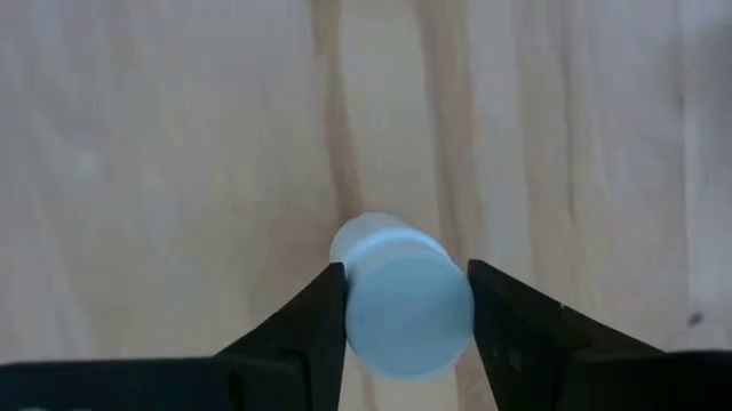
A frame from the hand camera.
Input: Need depth of the white bottle located at 403,299 from the camera. In meters, please. Roughly is fine.
Output: ~0.10 m
Input: Need depth of the surface at 323,127 from the camera. In meters, please. Roughly is fine.
Output: ~0.16 m
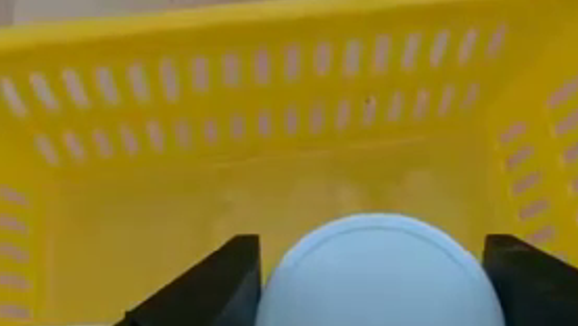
Input: Need depth of the surface at 172,95 from the camera. In meters, please. Roughly is fine.
Output: ~0.16 m
Input: Need depth of the surface at 528,30 from the camera. In meters, please. Roughly is fine.
Output: ~0.16 m
